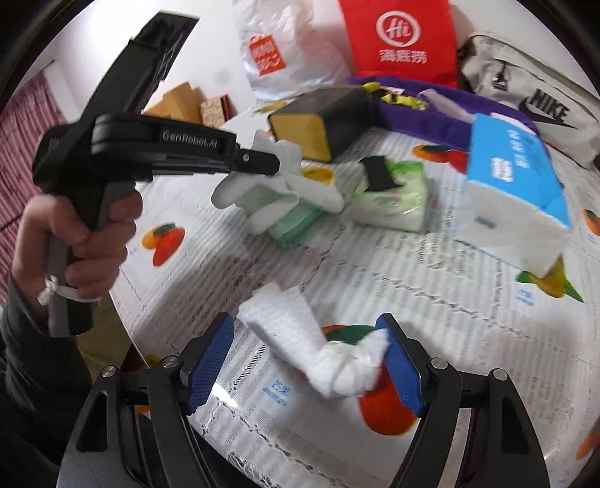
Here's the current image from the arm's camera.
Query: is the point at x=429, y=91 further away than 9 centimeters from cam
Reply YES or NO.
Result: YES
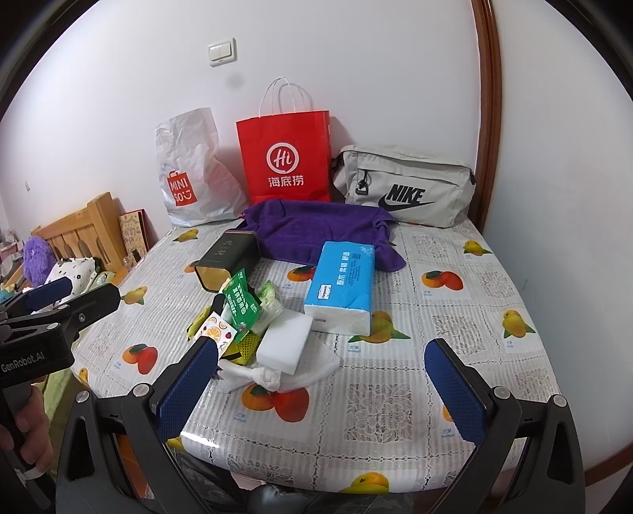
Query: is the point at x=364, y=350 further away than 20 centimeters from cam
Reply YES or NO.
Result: YES
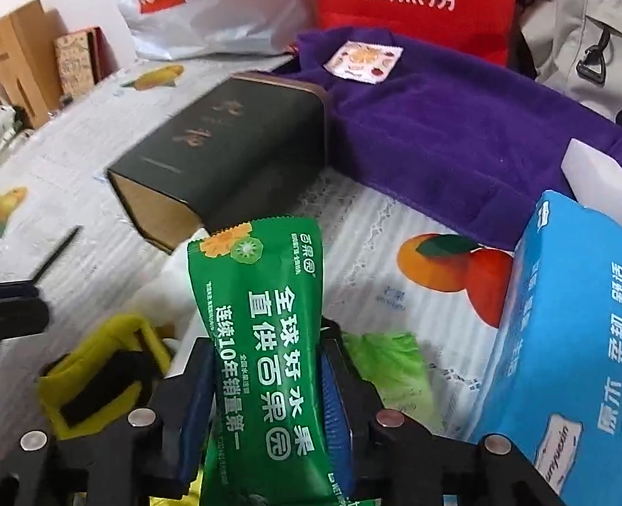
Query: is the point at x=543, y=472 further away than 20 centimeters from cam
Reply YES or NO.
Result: NO
